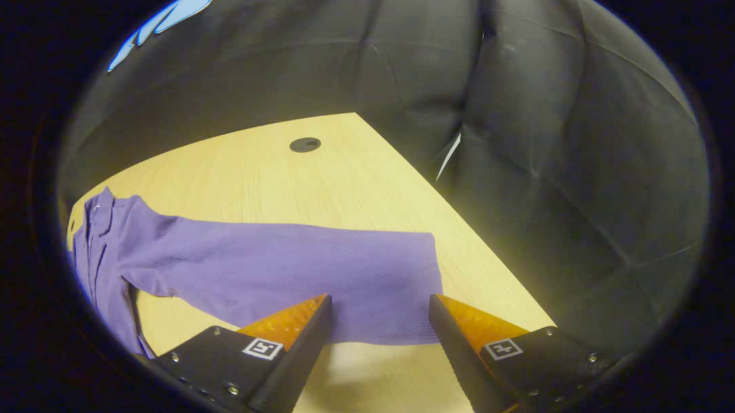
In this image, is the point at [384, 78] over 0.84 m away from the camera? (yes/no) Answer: no
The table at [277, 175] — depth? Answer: 0.263 m
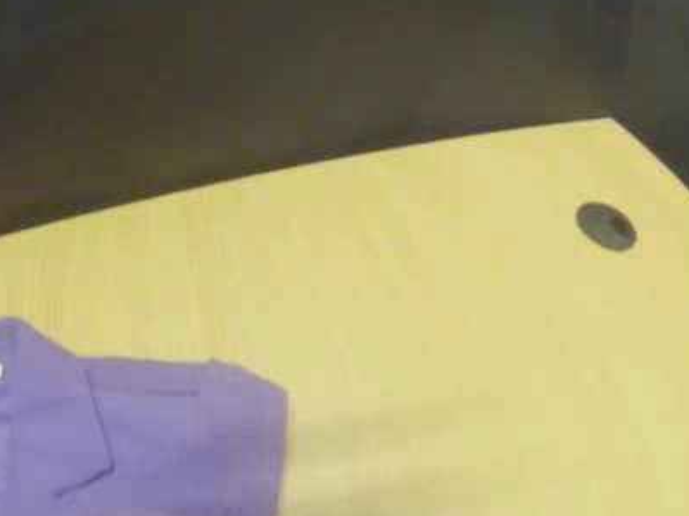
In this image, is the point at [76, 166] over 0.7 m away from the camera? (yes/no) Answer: no
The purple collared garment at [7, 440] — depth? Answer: 0.257 m
